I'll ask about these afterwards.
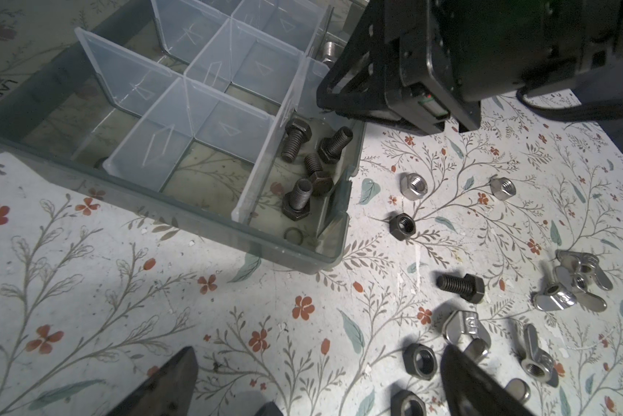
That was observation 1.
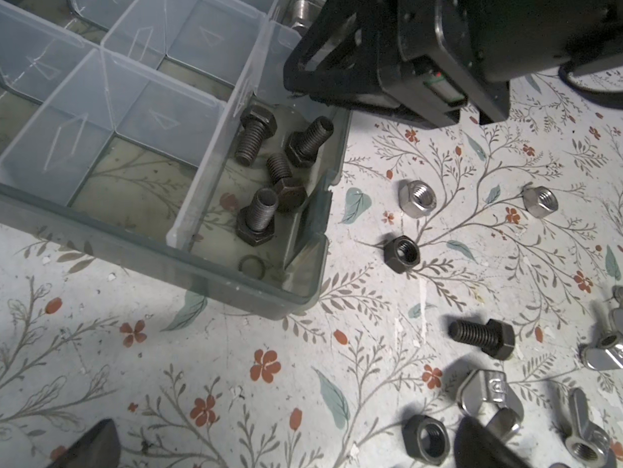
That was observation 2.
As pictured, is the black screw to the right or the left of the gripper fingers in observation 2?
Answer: right
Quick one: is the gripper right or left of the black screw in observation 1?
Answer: left
